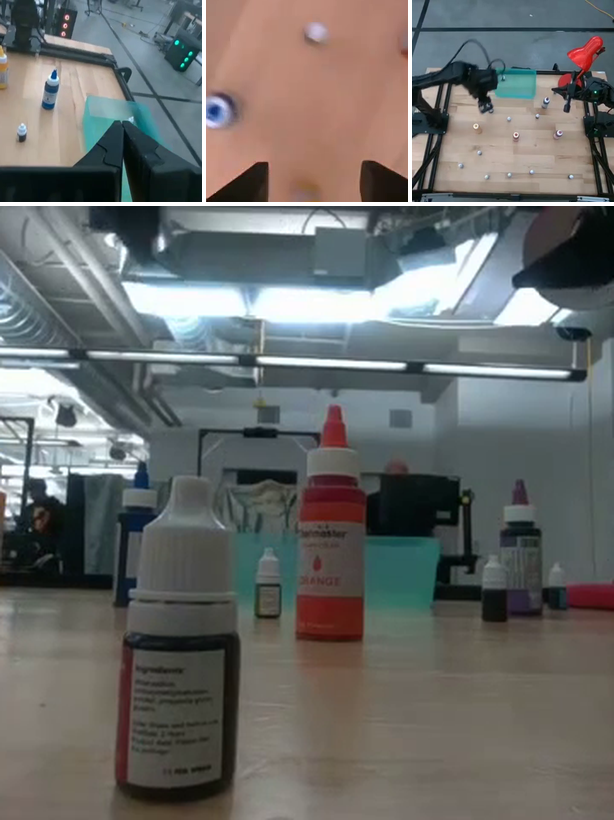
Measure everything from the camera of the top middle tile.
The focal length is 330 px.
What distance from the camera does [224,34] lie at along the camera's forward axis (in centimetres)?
36.6

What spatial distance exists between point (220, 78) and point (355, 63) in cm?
15.8

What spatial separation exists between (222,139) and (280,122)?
0.232 ft

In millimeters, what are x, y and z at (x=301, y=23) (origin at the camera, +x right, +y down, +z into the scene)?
(-7, -88, 381)

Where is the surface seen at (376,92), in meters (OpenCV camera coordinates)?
(0.081, -0.009, 0.398)

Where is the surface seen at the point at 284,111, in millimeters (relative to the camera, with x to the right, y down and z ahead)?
(-28, 12, 380)

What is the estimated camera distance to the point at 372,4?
395 mm

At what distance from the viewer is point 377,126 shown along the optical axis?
0.40 meters

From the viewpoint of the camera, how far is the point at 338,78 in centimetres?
39.0

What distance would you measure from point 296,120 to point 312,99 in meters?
0.03

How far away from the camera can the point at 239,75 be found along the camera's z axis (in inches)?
14.56

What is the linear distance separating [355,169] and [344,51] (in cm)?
14.1

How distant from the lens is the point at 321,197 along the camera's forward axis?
15.38 inches

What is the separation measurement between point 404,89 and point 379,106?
1.42 inches

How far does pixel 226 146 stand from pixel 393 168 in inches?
8.02

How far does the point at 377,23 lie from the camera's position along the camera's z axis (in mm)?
396

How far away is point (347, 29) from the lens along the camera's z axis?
0.39 m

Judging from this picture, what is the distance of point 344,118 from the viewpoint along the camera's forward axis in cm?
39.2
